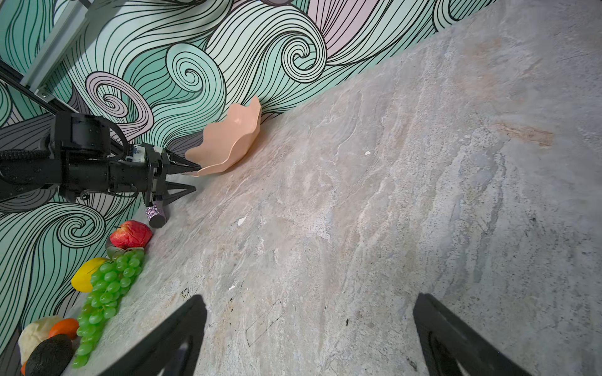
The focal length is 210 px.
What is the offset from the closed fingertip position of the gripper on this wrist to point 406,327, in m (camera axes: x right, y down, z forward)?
(0.083, 0.063, 0.086)

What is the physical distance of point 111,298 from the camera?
0.42 meters

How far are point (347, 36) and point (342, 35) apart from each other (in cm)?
1.1

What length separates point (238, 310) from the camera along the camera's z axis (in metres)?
0.28

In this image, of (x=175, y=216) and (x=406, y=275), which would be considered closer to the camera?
(x=406, y=275)

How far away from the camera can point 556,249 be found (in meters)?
0.16

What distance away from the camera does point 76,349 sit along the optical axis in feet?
1.39

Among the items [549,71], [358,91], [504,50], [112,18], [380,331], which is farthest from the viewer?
[112,18]

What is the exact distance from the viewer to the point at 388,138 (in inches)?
12.54

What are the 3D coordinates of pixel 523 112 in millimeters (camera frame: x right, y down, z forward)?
(238, -75, 236)

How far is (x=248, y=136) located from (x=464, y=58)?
0.42 meters

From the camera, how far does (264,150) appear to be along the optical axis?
1.646ft

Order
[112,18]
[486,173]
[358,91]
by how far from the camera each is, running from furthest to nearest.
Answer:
[112,18] → [358,91] → [486,173]

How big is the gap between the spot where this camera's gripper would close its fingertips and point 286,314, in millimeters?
172

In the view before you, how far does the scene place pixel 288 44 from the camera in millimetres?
486

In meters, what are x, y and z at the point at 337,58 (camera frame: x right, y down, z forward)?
(0.064, -0.275, 0.493)

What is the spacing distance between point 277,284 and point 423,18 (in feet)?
1.75

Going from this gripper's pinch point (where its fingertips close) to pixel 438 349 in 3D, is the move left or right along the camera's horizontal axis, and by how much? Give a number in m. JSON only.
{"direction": "right", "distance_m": 0.052}

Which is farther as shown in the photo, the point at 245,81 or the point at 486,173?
the point at 245,81

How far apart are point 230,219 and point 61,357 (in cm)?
39.2

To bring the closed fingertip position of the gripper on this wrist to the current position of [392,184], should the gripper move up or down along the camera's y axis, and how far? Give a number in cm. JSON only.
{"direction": "up", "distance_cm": 5.1}

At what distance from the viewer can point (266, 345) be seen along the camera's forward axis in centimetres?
23.2

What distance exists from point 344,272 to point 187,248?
34.7 centimetres

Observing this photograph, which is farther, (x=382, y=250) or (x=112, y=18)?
(x=112, y=18)

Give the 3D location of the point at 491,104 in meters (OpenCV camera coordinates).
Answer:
(0.225, -0.093, 0.262)

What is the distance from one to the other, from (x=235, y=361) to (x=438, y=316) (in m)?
0.25

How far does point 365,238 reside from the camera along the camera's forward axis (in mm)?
245
